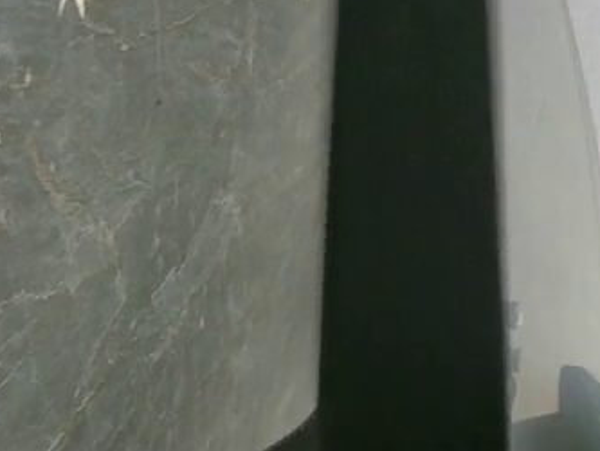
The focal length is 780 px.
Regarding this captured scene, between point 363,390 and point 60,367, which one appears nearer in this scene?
point 363,390

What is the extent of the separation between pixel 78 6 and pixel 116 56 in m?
0.024

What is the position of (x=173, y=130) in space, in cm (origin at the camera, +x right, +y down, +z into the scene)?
(-3.8, -2.9, 26.5)

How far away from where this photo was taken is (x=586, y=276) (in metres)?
0.755

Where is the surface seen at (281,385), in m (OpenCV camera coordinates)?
(-0.010, 0.105, 0.520)

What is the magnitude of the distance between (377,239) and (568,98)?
75.4cm

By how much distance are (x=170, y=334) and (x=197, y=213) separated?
0.045 meters

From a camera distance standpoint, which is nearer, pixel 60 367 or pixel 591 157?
pixel 60 367

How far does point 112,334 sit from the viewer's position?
9.53 inches

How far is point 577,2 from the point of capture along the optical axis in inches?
29.52

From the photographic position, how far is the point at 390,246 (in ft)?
0.238

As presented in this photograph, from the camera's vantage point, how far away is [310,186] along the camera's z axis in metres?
0.518

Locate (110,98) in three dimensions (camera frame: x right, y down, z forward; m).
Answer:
(-0.047, -0.032, 0.219)

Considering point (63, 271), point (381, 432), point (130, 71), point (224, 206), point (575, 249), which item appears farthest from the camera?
point (575, 249)

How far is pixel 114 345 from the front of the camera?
24.5cm

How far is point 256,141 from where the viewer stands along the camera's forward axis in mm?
365

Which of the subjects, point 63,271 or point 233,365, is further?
point 233,365

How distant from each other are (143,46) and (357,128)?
0.560ft

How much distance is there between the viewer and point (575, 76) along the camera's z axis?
2.507 ft

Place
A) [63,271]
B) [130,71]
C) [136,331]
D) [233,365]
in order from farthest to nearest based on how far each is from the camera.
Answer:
[233,365] → [136,331] → [130,71] → [63,271]

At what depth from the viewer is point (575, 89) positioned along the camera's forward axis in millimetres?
766

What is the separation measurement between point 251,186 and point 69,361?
0.165 metres
